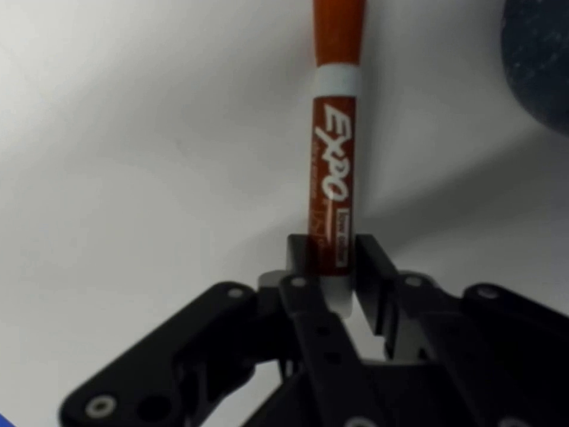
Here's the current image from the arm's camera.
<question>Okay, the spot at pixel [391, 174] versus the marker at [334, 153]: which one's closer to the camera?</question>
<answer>marker at [334, 153]</answer>
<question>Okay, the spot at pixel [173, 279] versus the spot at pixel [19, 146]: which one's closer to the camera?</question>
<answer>spot at pixel [19, 146]</answer>
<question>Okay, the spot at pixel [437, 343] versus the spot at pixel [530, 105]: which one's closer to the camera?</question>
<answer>spot at pixel [437, 343]</answer>
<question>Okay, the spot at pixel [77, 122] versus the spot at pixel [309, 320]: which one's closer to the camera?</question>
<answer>spot at pixel [309, 320]</answer>
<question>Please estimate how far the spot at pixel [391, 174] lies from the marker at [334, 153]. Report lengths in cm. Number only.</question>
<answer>4.5</answer>
